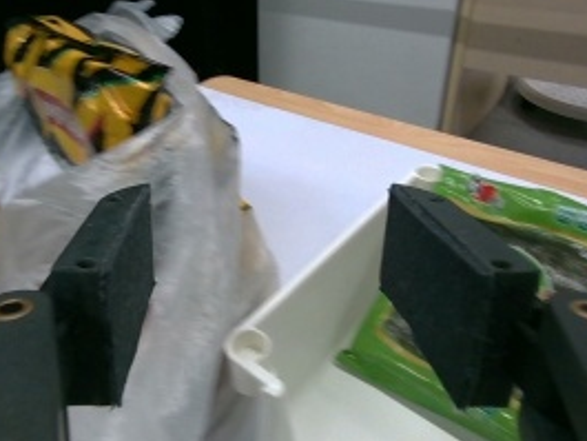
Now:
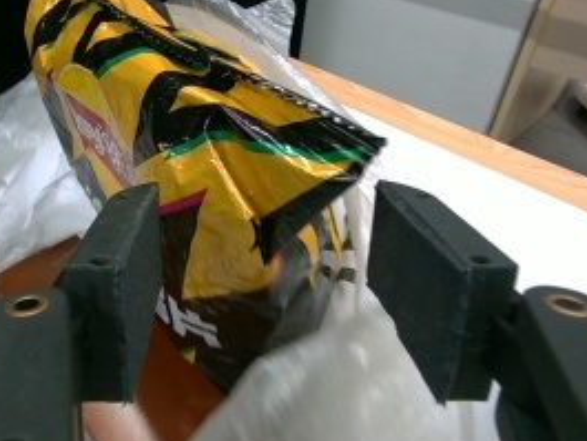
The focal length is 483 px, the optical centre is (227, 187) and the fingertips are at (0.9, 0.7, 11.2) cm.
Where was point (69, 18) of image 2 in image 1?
[30, 43]
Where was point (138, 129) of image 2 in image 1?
[75, 94]
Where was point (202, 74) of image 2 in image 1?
[100, 56]
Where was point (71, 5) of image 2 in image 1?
[31, 35]
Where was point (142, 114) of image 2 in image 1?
[75, 84]
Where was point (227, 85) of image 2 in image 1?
[109, 58]
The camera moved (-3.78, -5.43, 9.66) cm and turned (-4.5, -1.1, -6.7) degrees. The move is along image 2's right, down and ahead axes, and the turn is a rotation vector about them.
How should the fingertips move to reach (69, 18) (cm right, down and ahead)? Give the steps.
In image 1: (30, 43)
Lens distortion: small
Without the rotation = (30, 43) rotated by (4.5, 1.1, 6.7) degrees = (56, -20)
Parallax in y = -20 - 18 = -38 px
Pixels from centre = -20 - 187 = -207 px
Depth = (focal length × move down - pixels from centre × move ahead) / parallax = (483 × (-5.43) - (-207) × 9.66) / (-38) = (-2622.69 - (-1999.62)) / (-38) = -623.07 / (-38) = 16.4 cm
Right of the camera = (x - centre x) × depth / focal length = (69 - 227) × 16.4 / 483 = -5.4 cm
Down from the camera = (y - centre y) × depth / focal length = (18 - 187) × 16.4 / 483 = -5.7 cm
Offset = (right, down, depth) - fingertips = (-5.4, -5.7, 16.4) - (0.9, 0.7, 11.2) = (-6.3, -6.4, 5.2) cm
Between the fingers? no
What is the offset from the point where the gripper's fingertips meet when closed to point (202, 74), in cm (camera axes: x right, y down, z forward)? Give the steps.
In image 1: (100, 56)
Lens distortion: small
Without the rotation = (100, 56) rotated by (4.5, 1.1, 6.7) degrees = (125, 1)
Parallax in x = 125 - 202 = -77 px
Pixels from centre = 125 - 227 = -102 px
Depth = (focal length × move right - pixels from centre × move ahead) / parallax = (483 × (-3.78) - (-102) × 9.66) / (-77) = (-1825.74 - (-985.32)) / (-77) = -840.42 / (-77) = 10.9 cm
Right of the camera = (x - centre x) × depth / focal length = (202 - 227) × 10.9 / 483 = -0.6 cm
Down from the camera = (y - centre y) × depth / focal length = (74 - 187) × 10.9 / 483 = -2.6 cm
Offset = (right, down, depth) - fingertips = (-0.6, -2.6, 10.9) - (0.9, 0.7, 11.2) = (-1.5, -3.3, -0.3) cm
Between the fingers? no
